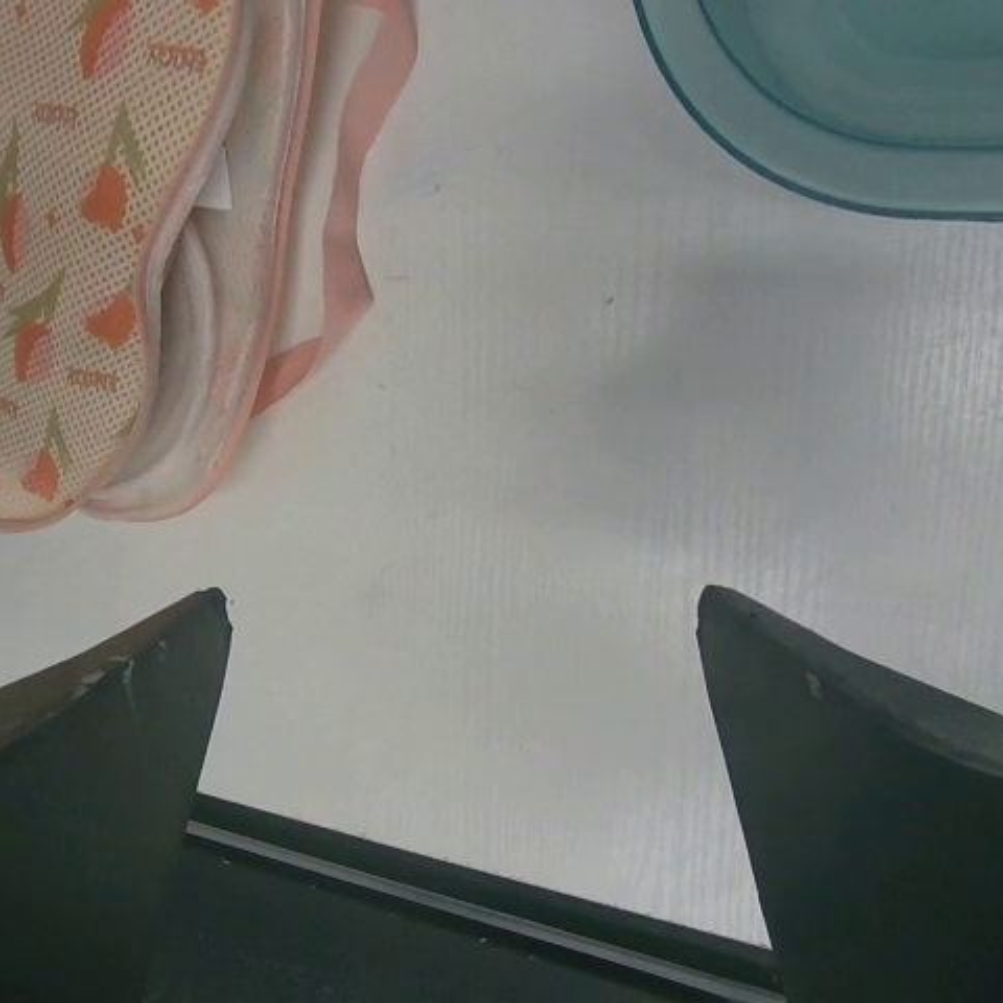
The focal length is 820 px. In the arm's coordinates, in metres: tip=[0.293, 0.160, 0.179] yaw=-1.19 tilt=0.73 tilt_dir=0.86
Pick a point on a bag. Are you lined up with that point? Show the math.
Bag: pixel (82, 364)
Where the gripper would land if it went straight down: (638, 454)
Gap right in the image ≈ -0.206 m
Gap up in the image ≈ 0.031 m
Image right, in the arm's axes = (cos(yaw), sin(yaw)) = (cos(-1.19), sin(-1.19)) = (0.372, -0.928)
Image up, in the arm's axes = (-sin(yaw), cos(yaw)) = (0.928, 0.372)
Move = gap right × image right + gap up × image up = -0.206 × (0.372, -0.928) + 0.031 × (0.928, 0.372) = (-0.048, 0.203) m
New position = tip + move = (0.293, 0.160) + (-0.048, 0.203) = (0.245, 0.363) m
Distance to move = √((-0.048)² + 0.203²) = 0.209 m
Lined up (within 0.02 m)? 0.209 ≥ 0.02, so no
